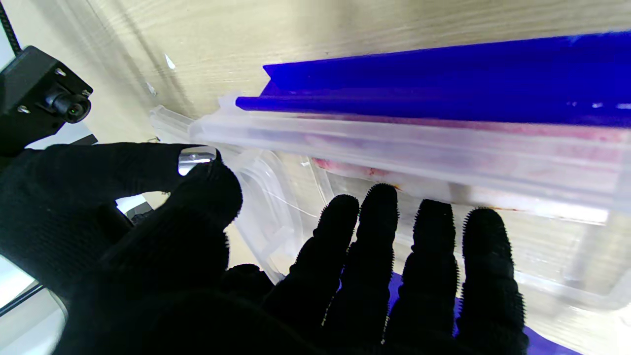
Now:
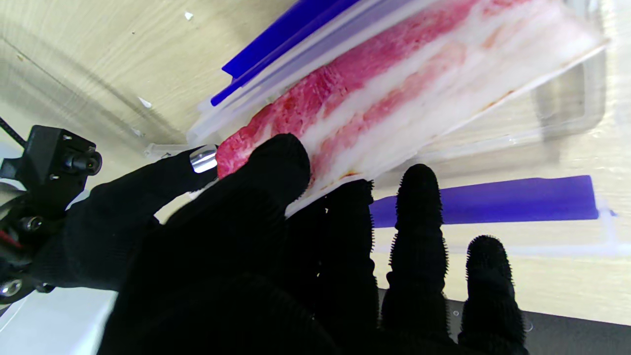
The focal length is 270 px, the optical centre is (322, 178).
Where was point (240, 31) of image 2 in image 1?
[299, 24]
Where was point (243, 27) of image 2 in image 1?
[304, 20]
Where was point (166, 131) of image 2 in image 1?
[179, 99]
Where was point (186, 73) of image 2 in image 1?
[222, 47]
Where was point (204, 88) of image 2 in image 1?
[235, 71]
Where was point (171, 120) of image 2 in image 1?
[189, 90]
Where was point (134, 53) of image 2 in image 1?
[177, 7]
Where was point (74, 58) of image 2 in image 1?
out of view
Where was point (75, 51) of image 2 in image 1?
out of view
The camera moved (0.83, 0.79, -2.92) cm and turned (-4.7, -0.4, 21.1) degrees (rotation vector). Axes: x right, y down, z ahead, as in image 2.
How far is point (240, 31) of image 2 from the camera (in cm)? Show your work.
Same point in image 1: (299, 24)
Lens distortion: small
With the camera's turn undone = (299, 24) rotated by (4.7, 0.4, -21.1) degrees = (239, 13)
Disparity in y = 13 - 31 = -18 px
Pixels from centre = 13 - 178 = -165 px
Depth = (focal length · move down - pixels from centre · move ahead) / disparity = (270 · 0.79 - (-165) · (-2.92)) / (-18) = (213.3 - 481.8) / (-18) = -268.5 / (-18) = 14.9 cm
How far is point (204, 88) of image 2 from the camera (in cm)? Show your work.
Same point in image 1: (235, 71)
Lens distortion: small
With the camera's turn undone = (235, 71) rotated by (4.7, 0.4, -21.1) degrees = (197, 85)
Disparity in x = 197 - 204 = -7 px, too small to triangulate
Estimated depth ≈ 20.6 cm
